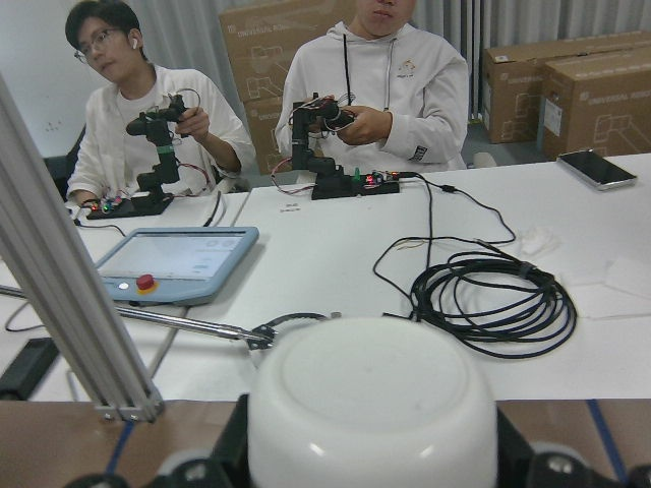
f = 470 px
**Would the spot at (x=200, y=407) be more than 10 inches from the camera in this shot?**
Yes

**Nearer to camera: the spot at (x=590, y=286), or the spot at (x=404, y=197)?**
The spot at (x=590, y=286) is closer.

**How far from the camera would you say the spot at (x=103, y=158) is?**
It's roughly 59.3 inches from the lens.

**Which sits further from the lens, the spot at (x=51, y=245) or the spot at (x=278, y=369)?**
The farther one is the spot at (x=51, y=245).

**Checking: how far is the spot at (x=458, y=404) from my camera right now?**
It's about 4.3 inches away.

